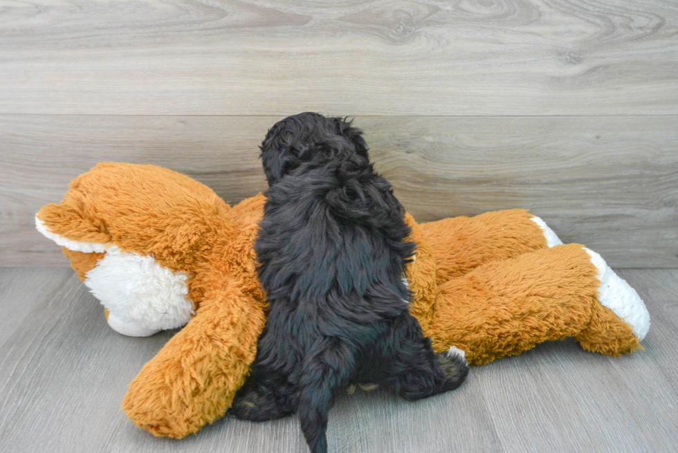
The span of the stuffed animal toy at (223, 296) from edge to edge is 22.0 centimetres.
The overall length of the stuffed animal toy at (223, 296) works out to 56.0 centimetres.
